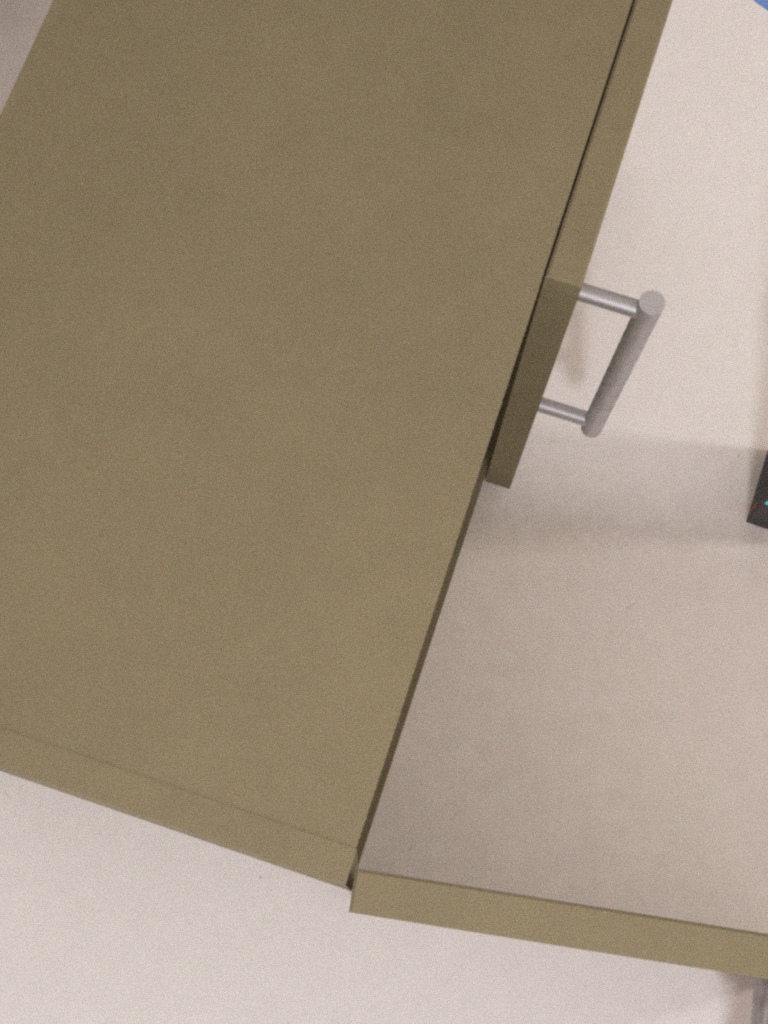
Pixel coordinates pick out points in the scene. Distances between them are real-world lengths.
1. Please estimate how far pixel 198,173 lies from pixel 746,407. Reply in plain English.
0.382 m or so.
2. Please tell me the depth of pixel 198,173 as seen from the camera. Reply in plain English.
About 0.522 m from the camera.
3. Looking from the camera, how much further away is pixel 407,706 than pixel 270,420? Reply in plain English.
0.225 m behind.
4. Depth ordering question: pixel 402,687 in front of pixel 721,719 relative to the camera? Return a boolean.
True
